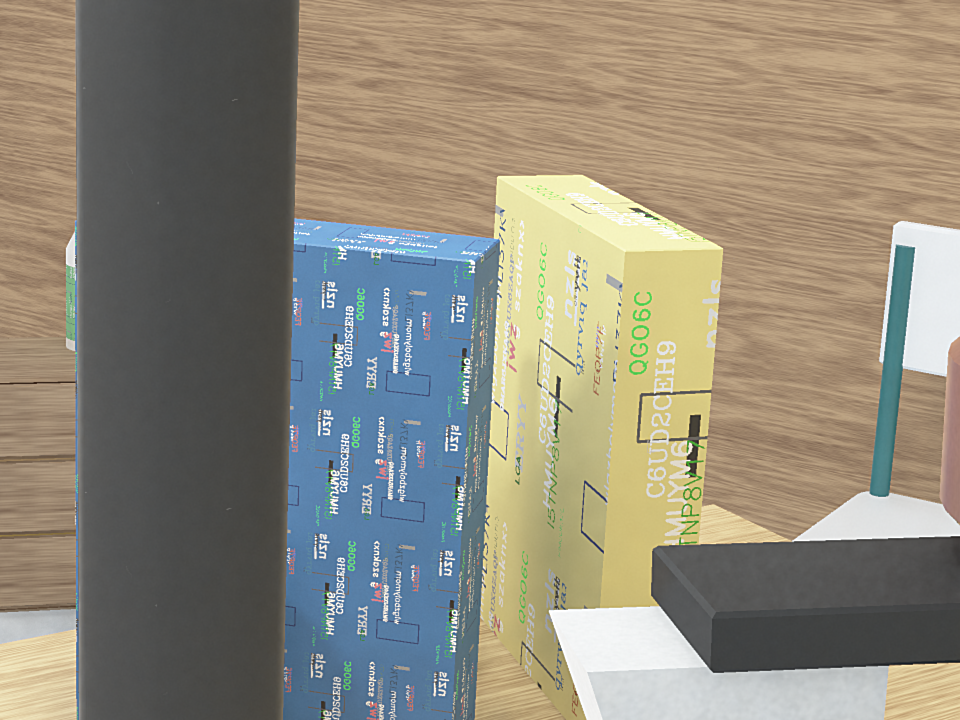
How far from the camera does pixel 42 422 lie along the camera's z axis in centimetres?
290.6

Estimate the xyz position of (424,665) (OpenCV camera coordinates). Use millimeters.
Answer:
(-28, 153, 1036)

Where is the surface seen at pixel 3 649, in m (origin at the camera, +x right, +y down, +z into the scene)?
(-0.281, 0.170, 1.221)

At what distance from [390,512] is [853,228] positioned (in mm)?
2205

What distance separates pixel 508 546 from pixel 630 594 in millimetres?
147

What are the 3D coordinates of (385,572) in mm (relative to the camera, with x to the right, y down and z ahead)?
(-47, 105, 1028)

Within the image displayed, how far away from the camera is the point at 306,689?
1.055m

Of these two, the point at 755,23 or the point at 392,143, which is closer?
the point at 755,23

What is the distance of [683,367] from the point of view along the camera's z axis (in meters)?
1.087

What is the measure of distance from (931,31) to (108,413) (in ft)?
8.392

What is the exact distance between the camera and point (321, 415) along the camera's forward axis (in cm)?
101.5

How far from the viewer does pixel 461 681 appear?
1.052m

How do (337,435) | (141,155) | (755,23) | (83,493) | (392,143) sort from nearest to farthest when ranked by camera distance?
(141,155)
(83,493)
(337,435)
(755,23)
(392,143)

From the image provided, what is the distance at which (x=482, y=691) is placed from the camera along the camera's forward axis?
1198mm

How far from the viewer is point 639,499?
1100 millimetres

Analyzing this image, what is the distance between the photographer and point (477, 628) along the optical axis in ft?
3.533

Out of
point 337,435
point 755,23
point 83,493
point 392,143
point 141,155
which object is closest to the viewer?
point 141,155

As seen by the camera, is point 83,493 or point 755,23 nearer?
point 83,493

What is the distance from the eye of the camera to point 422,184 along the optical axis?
350.4 centimetres

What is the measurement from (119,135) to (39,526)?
96.11 inches

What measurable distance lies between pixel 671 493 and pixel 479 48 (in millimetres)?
2361

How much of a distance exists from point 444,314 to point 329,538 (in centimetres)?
13.2

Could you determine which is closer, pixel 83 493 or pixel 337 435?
pixel 83 493
